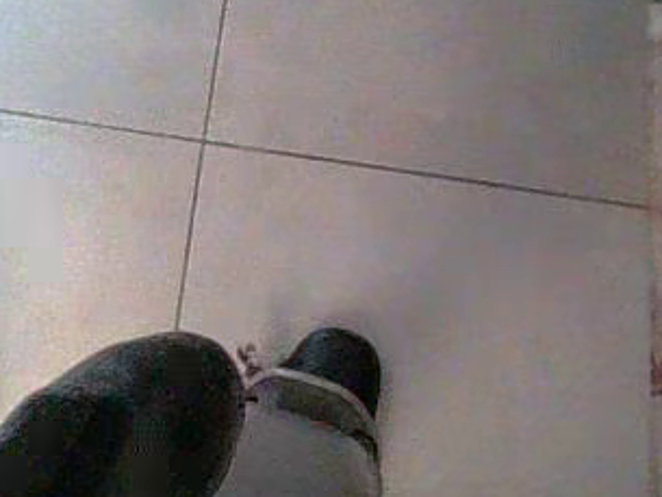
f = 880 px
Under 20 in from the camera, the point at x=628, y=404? nope
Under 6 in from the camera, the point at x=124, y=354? yep
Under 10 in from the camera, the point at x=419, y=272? nope
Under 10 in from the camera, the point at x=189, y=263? nope
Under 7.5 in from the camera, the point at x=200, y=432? yep
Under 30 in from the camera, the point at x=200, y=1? yep
